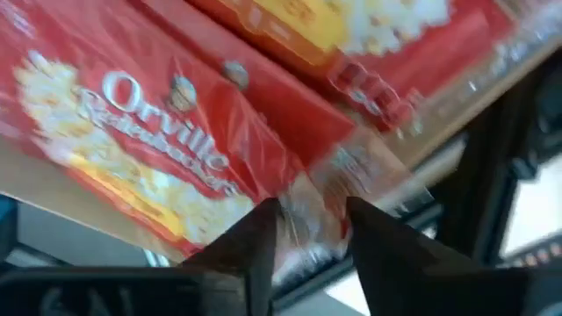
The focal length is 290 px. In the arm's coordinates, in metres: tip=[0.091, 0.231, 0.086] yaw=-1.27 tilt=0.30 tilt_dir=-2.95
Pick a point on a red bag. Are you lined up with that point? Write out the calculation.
Red bag: pixel (168, 132)
Where the gripper would land: (307, 189)
Gap right in the image ~ -0.058 m
Gap up in the image ~ 0.019 m
Image right, in the arm's axes = (cos(yaw), sin(yaw)) = (cos(-1.27), sin(-1.27)) = (0.296, -0.955)
Image up, in the arm's axes = (-sin(yaw), cos(yaw)) = (0.955, 0.296)
Move = gap right * image right + gap up * image up = -0.058 * (0.296, -0.955) + 0.019 * (0.955, 0.296) = (0.001, 0.061) m
Goal = tip + move = (0.091, 0.231) + (0.001, 0.061) = (0.092, 0.292) m
Length of the move = sqrt(0.001**2 + 0.061**2) = 0.061 m
Lined up (within 0.02 m)? 0.061 >= 0.02, so no
